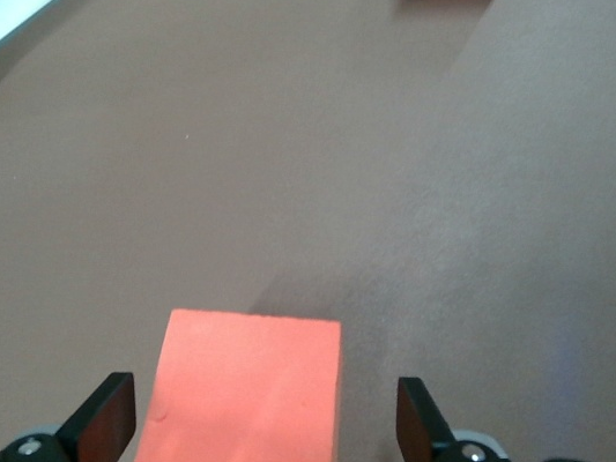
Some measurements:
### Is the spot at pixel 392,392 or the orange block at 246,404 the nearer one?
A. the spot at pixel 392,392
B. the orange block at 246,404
B.

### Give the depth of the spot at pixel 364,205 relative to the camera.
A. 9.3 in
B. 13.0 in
A.

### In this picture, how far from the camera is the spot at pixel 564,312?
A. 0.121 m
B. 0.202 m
B.

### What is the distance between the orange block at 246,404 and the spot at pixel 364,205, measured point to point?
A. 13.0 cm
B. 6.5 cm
A.

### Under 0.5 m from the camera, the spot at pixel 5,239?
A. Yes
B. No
A.

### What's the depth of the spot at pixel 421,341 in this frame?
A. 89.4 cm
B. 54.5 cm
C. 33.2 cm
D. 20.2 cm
D.

